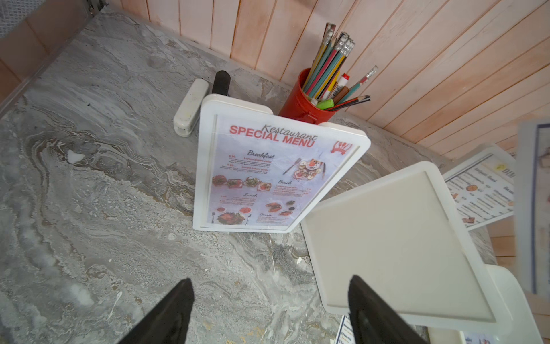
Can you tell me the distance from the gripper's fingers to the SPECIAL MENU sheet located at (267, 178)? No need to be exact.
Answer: 14 cm
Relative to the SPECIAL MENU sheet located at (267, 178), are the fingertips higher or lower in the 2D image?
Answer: lower
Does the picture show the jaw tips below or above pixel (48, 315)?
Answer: above
